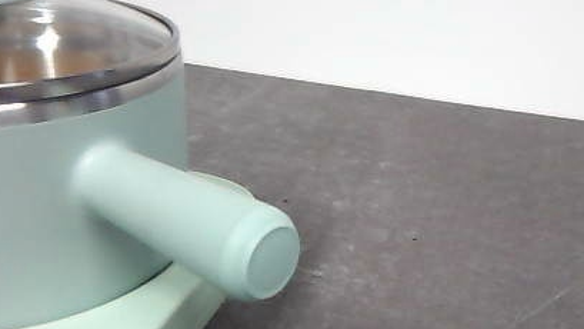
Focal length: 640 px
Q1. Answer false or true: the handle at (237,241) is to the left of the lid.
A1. false

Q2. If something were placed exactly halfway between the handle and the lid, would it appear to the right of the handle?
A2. no

